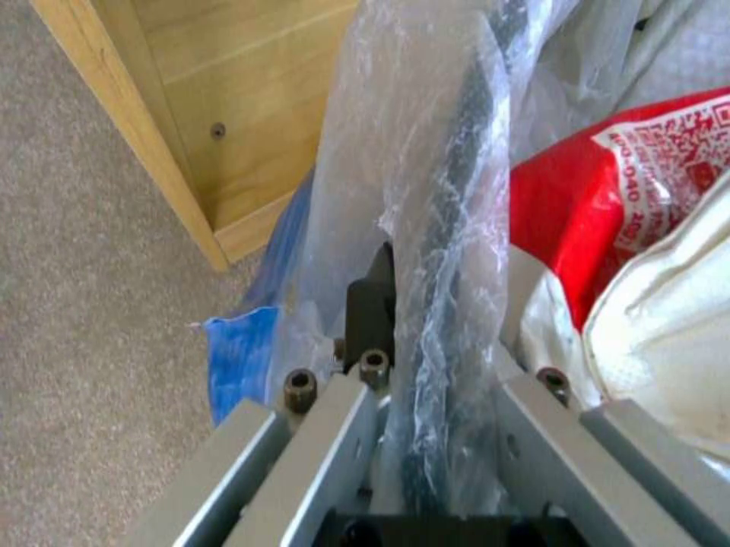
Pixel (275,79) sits 37.7 cm from the camera.
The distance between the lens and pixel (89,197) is 39.2 cm.
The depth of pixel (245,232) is 36.0 cm.
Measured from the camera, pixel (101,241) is 38.7 cm away.
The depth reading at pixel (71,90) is 40.8 cm.
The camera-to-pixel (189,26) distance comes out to 36.8 cm.
